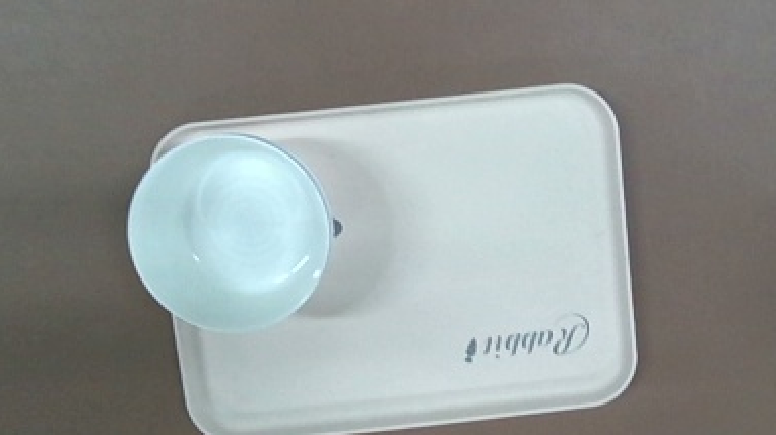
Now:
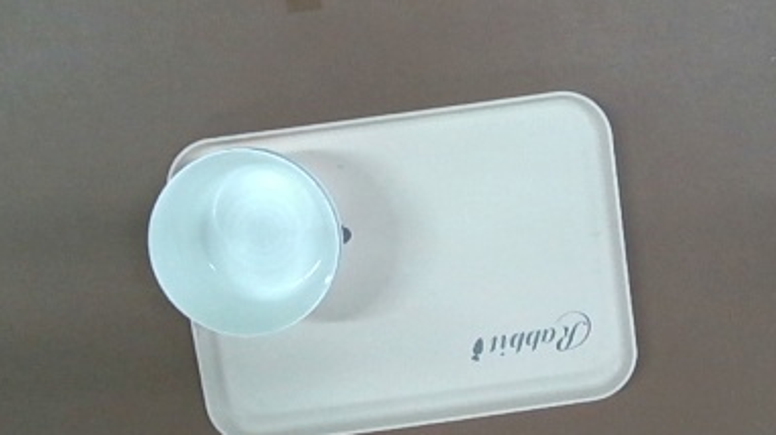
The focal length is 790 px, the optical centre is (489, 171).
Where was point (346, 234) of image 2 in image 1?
[337, 227]
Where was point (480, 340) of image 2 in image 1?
[474, 341]
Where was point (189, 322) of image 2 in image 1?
[170, 315]
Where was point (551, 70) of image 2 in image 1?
[557, 61]
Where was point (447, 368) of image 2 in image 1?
[439, 369]
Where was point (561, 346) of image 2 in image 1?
[558, 349]
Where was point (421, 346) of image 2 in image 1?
[412, 346]
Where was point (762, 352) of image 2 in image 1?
[766, 361]
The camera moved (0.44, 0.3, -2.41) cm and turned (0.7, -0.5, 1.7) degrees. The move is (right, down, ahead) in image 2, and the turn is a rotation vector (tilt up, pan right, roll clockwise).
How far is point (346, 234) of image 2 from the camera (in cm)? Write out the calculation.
Same point in image 1: (337, 227)
Lens distortion: small
Without the rotation = (337, 227) rotated by (-0.7, 0.5, -1.7) degrees = (346, 241)
Disparity in y = 241 − 234 = 7 px, too small to triangulate
Depth ≈ 55.1 cm
